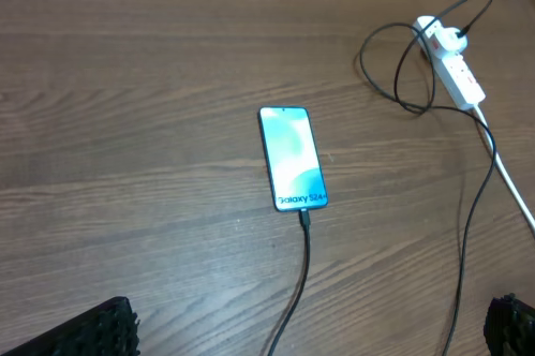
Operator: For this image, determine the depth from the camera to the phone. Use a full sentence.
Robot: The phone lies at roughly 476 mm from the camera.
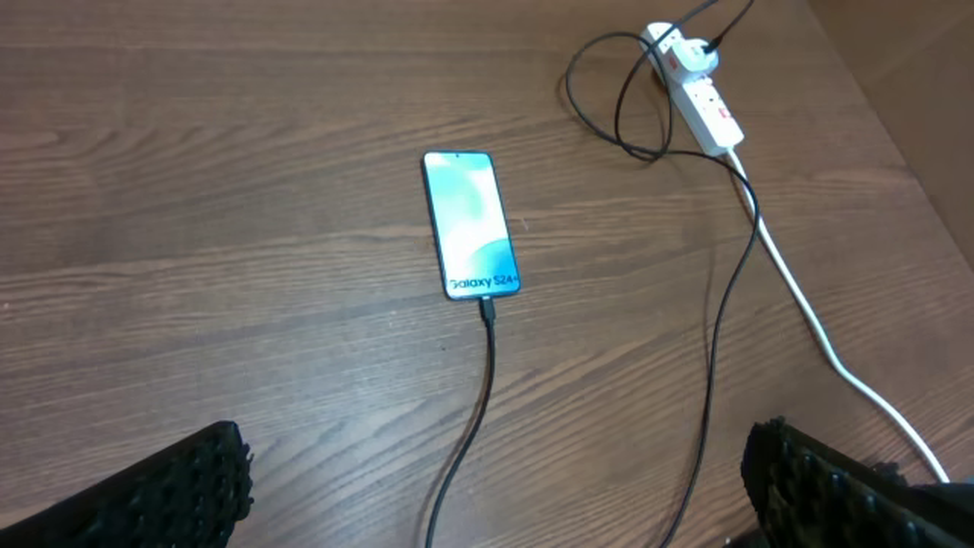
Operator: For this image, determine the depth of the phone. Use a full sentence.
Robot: The phone lies at roughly 476 mm from the camera.
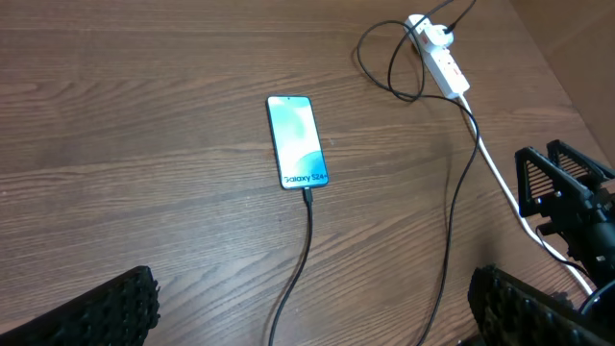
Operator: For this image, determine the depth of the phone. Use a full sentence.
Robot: The phone lies at roughly 476 mm from the camera.
